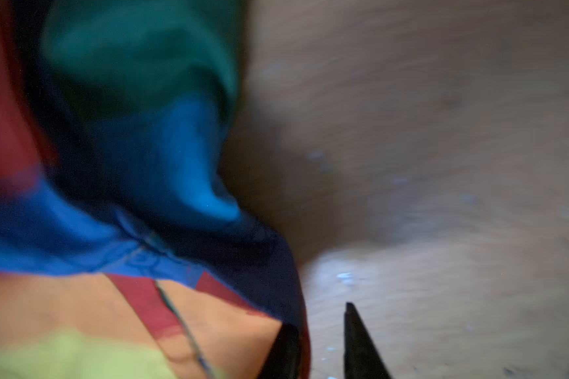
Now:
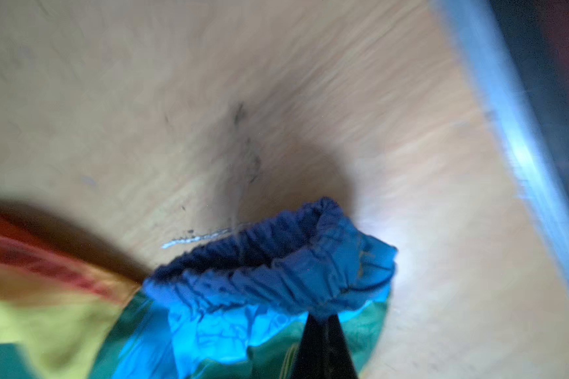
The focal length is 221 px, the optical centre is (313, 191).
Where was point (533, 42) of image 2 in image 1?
out of view
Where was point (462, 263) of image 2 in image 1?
out of view
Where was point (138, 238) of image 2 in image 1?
out of view
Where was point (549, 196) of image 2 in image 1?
out of view
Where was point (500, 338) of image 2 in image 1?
out of view
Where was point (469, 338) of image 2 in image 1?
out of view
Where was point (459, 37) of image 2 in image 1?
out of view
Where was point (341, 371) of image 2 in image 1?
on the gripper
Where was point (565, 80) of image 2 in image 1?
out of view
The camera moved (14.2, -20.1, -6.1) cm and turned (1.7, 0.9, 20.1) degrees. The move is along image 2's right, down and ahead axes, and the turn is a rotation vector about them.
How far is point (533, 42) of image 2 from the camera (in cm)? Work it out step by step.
In image 1: out of view, so can't triangulate
Estimated depth ≈ 12.4 cm
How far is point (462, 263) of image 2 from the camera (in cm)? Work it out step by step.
In image 1: out of view, so can't triangulate
Estimated depth ≈ 14.9 cm
